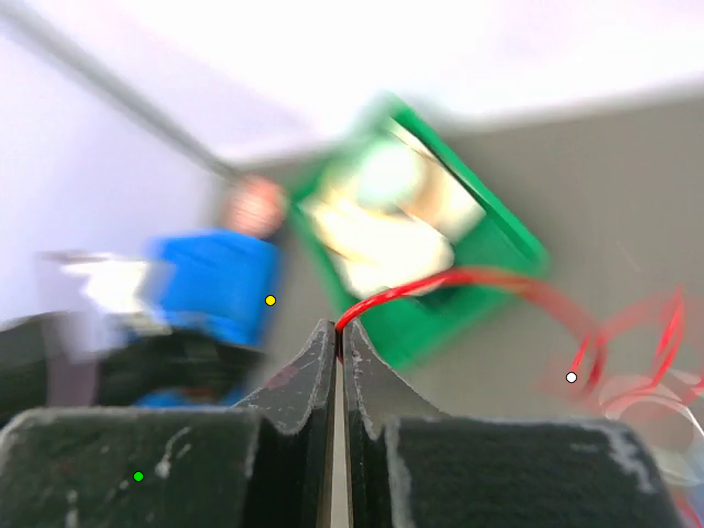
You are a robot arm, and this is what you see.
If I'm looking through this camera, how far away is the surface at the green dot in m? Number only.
0.031

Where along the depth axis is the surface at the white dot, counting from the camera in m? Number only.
0.458

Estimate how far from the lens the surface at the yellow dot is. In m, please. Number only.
0.722

